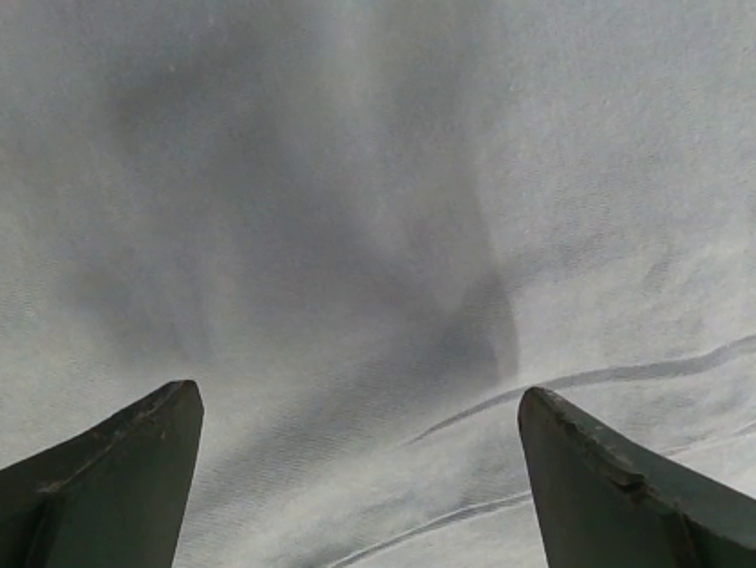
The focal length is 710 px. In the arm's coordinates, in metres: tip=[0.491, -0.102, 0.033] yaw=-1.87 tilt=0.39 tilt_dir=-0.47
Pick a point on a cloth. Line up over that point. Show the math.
Cloth: at (384, 196)
Spot straight below the gripper: (354, 357)
Gap right in the picture ≈ 0.006 m
Gap up in the picture ≈ 0.039 m
Picture right, in the arm's axes = (cos(yaw), sin(yaw)) = (cos(-1.87), sin(-1.87)) = (-0.295, -0.956)
Picture up, in the arm's axes = (-sin(yaw), cos(yaw)) = (0.956, -0.295)
Move = gap right × picture right + gap up × picture up = 0.006 × (-0.295, -0.956) + 0.039 × (0.956, -0.295) = (0.036, -0.017) m
Target = tip + move = (0.491, -0.102) + (0.036, -0.017) = (0.527, -0.119) m
Distance to move = √(0.036² + (-0.017)²) = 0.040 m
Already lined up (within 0.02 m)? 0.040 ≥ 0.02, so no
